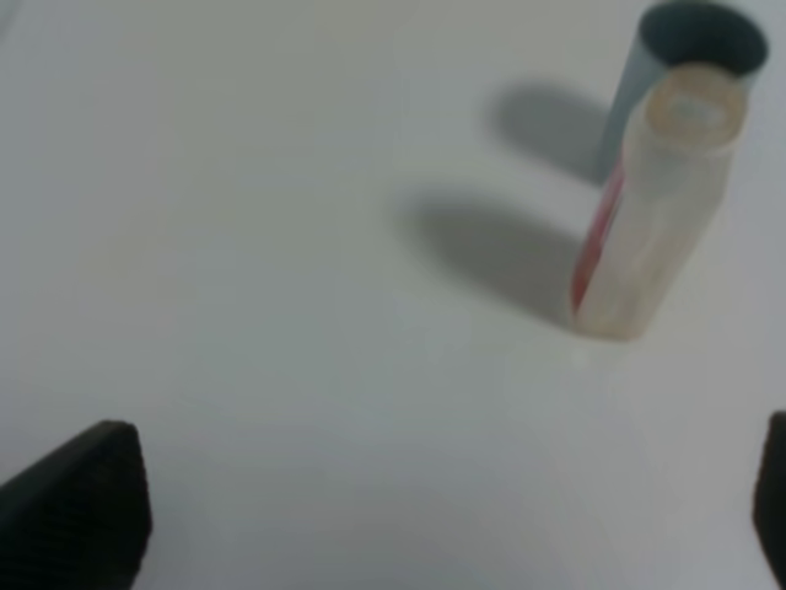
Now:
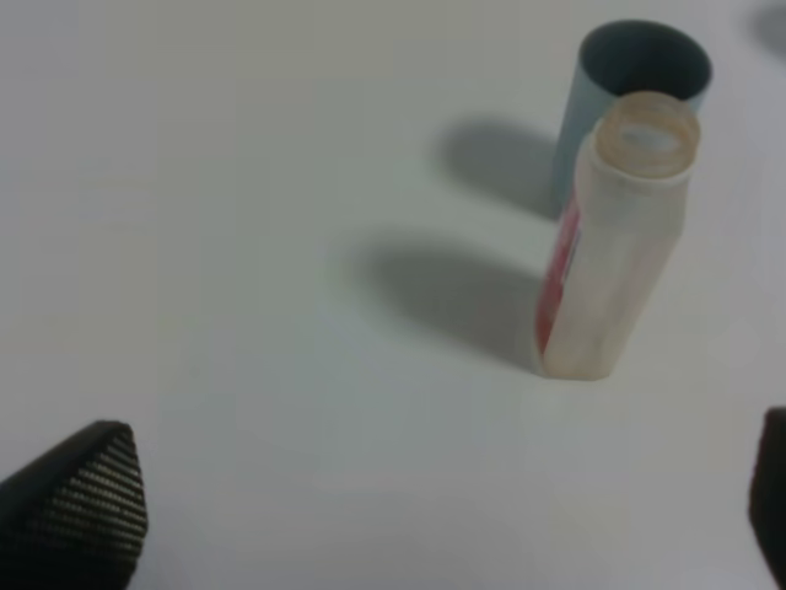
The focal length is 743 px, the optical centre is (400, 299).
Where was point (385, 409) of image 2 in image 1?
[424, 352]
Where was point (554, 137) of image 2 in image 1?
[607, 104]
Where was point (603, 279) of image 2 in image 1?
[641, 243]
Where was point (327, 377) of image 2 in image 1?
[372, 318]
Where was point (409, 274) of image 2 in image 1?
[455, 228]
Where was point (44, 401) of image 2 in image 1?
[115, 318]
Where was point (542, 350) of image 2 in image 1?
[576, 308]
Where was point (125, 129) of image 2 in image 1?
[196, 71]
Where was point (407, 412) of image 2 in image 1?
[444, 355]
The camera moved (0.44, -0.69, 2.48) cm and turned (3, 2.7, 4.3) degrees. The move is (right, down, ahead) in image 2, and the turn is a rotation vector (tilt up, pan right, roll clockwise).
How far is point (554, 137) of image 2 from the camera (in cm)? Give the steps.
Same point in image 1: (607, 104)
Lens distortion: small
Without the rotation = (607, 104) rotated by (-3, -2.7, -4.3) degrees = (554, 134)
Parallax in y = 134 - 137 = -3 px, too small to triangulate
Depth by eye: about 50.1 cm
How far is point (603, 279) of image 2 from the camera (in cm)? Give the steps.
Same point in image 1: (641, 243)
Lens distortion: small
Without the rotation = (641, 243) rotated by (-3, -2.7, -4.3) degrees = (599, 266)
Parallax in y = 266 - 279 = -13 px
Pixels from centre = 266 - 299 = -33 px
Depth = (focal length * move down - pixels from centre * move ahead) / parallax = (743 * (-0.69) - (-33) * 2.48) / (-13) = (-512.67 - (-81.84)) / (-13) = -430.83 / (-13) = 33.1 cm
